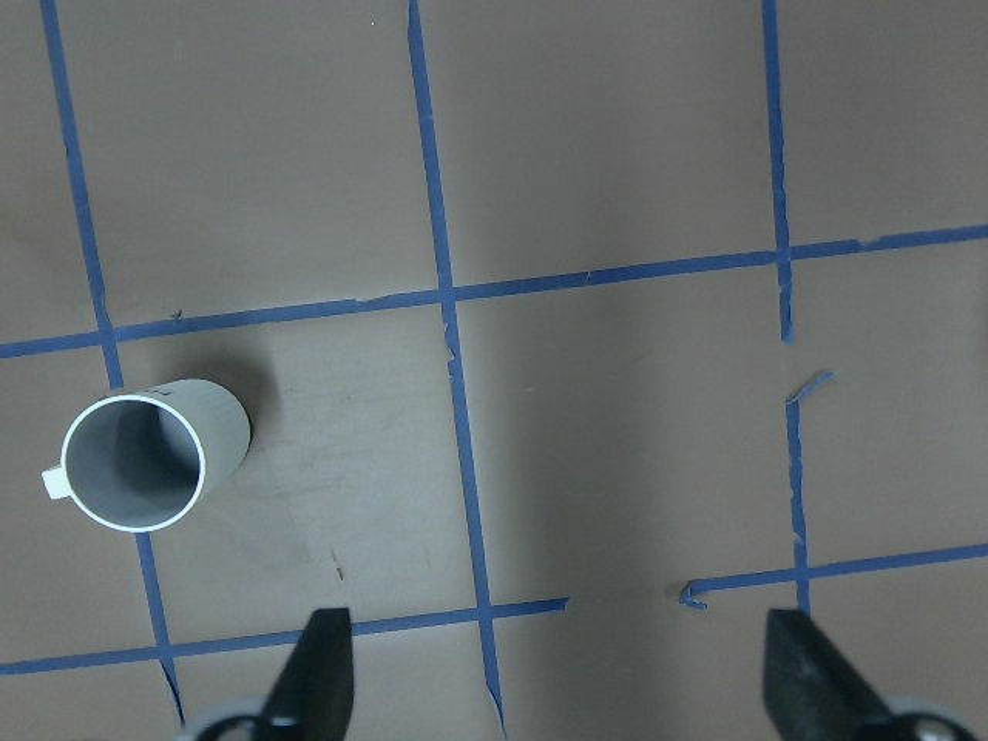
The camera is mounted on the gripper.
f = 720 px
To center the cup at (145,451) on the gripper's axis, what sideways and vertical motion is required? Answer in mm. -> Move the gripper 265 mm left and 37 mm down.
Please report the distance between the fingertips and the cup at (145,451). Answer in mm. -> Around 435 mm to the cup at (145,451).
